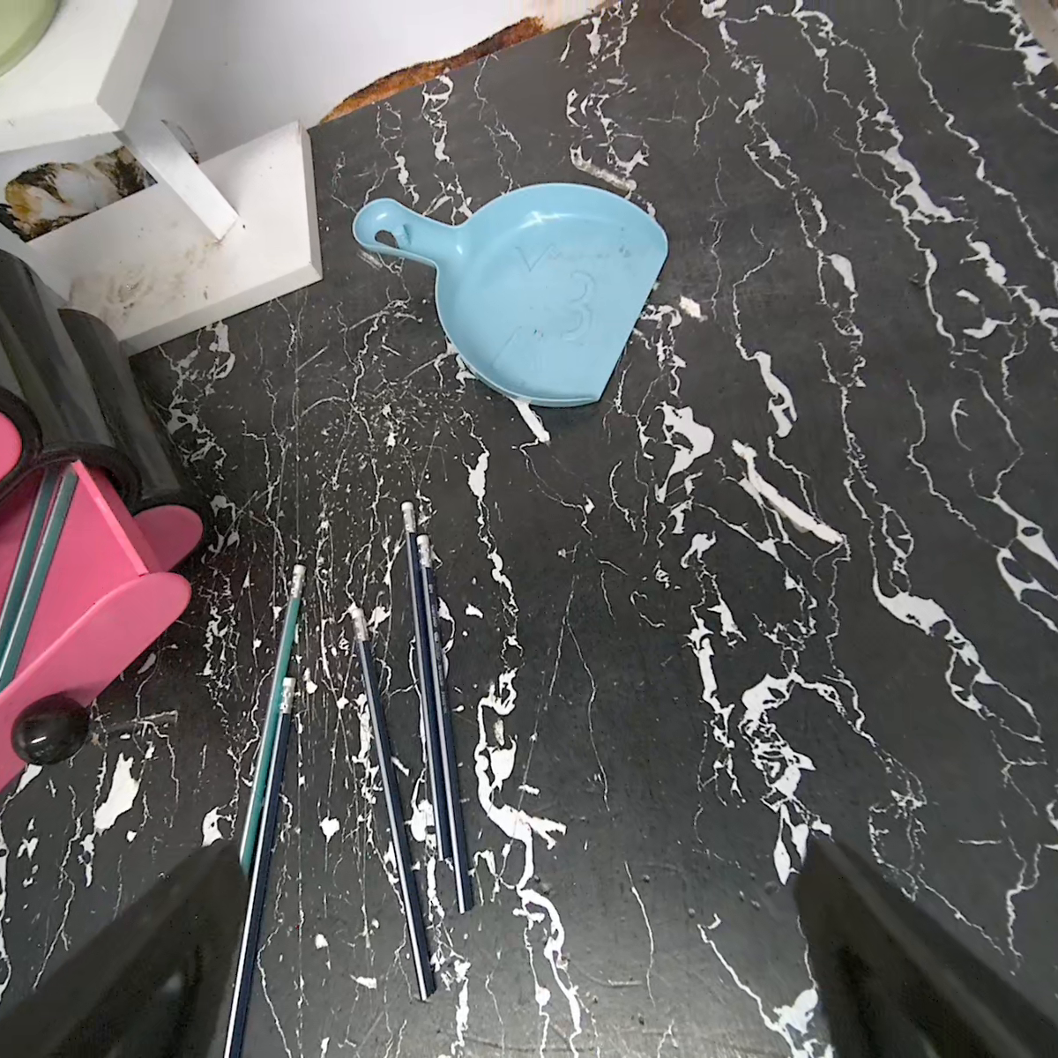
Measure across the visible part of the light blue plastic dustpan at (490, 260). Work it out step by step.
True size ≈ 19.9 cm
Endpoints: (369, 203), (631, 328)
Apparent size = sqrt((631 - 369)^2 + (328 - 203)^2) = 290 px
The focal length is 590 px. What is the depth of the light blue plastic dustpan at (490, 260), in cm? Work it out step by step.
Depth = focal length * true size / apparent size = 590 * 19.9 / 290 = 40.5 cm
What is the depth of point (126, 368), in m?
0.409
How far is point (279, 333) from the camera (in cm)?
44.3
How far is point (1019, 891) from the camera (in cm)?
24.4
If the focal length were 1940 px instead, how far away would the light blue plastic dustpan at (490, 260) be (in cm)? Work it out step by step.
Depth = focal length * true size / apparent size = 1940 * 19.9 / 290 = 133.1 cm
